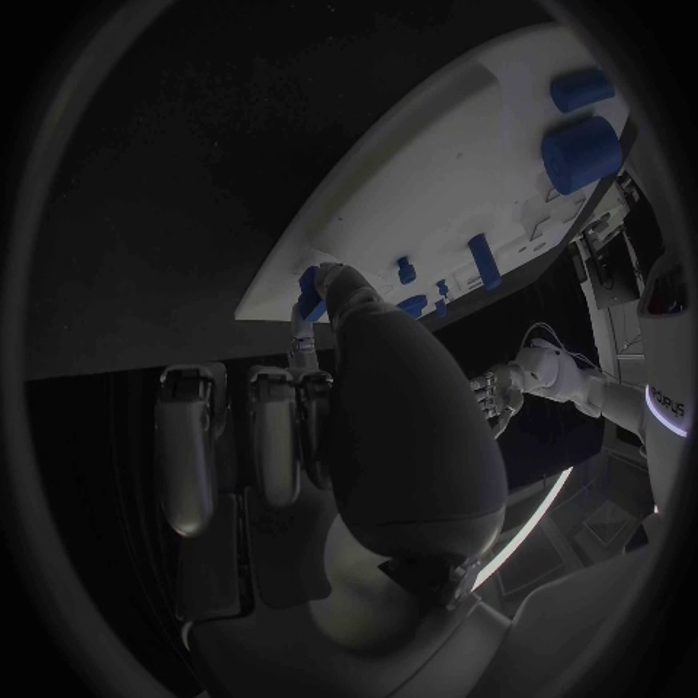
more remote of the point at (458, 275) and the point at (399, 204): The point at (458, 275)
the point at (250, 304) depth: 0.163 meters
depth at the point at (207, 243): 0.096 meters
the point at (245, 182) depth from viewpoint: 0.075 meters
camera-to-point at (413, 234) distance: 0.117 meters
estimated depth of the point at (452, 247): 0.145 meters
